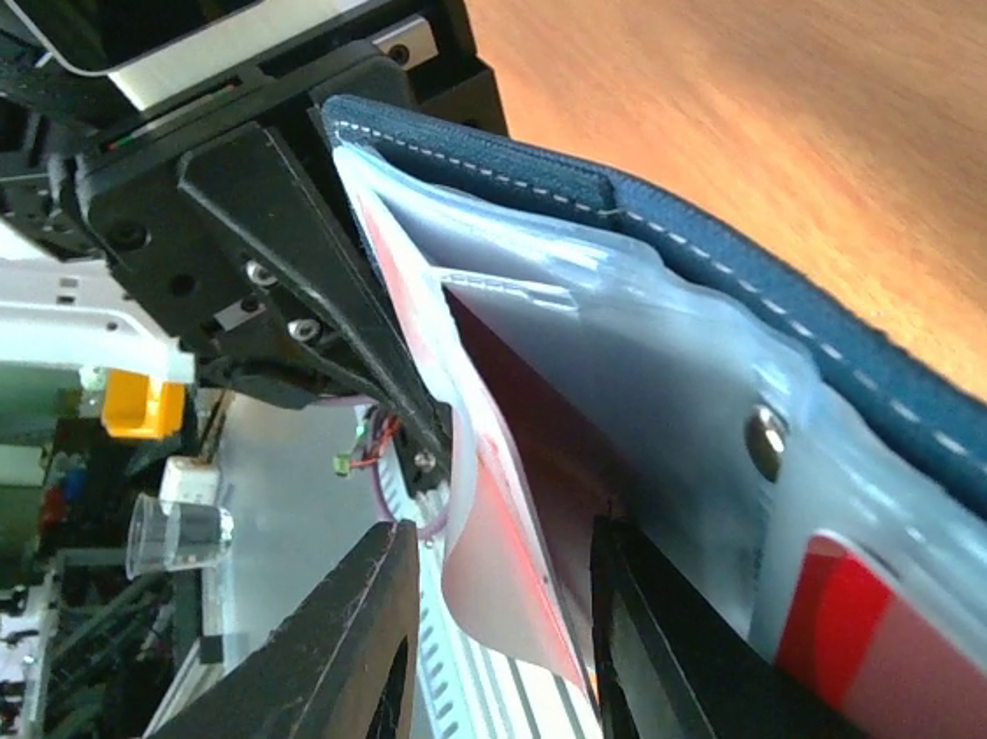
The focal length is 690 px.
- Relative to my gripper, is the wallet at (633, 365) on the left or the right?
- Right.
